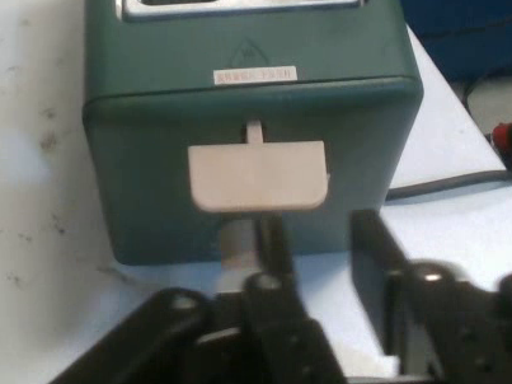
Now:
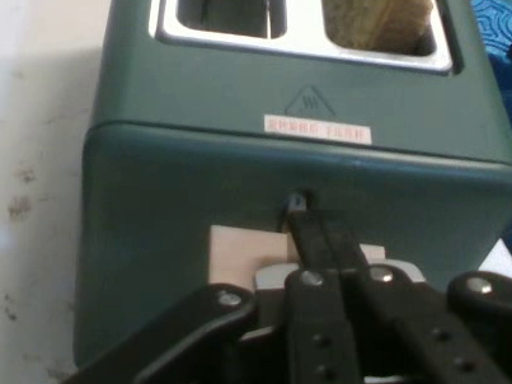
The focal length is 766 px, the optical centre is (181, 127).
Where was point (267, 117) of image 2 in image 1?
[216, 72]
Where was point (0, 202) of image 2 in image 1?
[33, 139]
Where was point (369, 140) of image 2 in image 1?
[295, 76]
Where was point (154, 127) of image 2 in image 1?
[131, 97]
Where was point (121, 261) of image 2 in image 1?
[130, 188]
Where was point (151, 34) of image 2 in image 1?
[118, 16]
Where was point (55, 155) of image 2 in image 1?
[69, 91]
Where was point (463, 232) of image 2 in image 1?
[381, 128]
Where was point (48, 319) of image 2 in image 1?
[89, 228]
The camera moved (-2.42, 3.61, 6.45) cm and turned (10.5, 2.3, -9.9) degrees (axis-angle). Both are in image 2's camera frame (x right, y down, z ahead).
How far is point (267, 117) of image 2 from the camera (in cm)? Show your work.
Match in image 1: (216, 72)
Lens distortion: small
Corrected for the turn = (216, 72) rotated by (-10.5, -2.3, 9.9) degrees = (182, 216)
Disparity in y = 216 - 117 = 99 px
Pixels from centre = 216 - 127 = 89 px
Depth = (focal length × move down - pixels from centre × move ahead) / disparity = (766 × 3.61 - 89 × 6.45) / 99 = (2765.26 - 574.05) / 99 = 2191.21 / 99 = 22.1 cm
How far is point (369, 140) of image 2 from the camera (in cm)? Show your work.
Match in image 1: (295, 76)
Lens distortion: small
Corrected for the turn = (295, 76) rotated by (-10.5, -2.3, 9.9) degrees = (259, 234)
Disparity in x = 259 - 369 = -110 px
Pixels from centre = 259 - 181 = 78 px
Depth = (focal length × move right - pixels from centre × move ahead) / disparity = (766 × (-2.42) - 78 × 6.45) / (-110) = (-1853.72 - 503.1) / (-110) = -2356.82 / (-110) = 21.4 cm
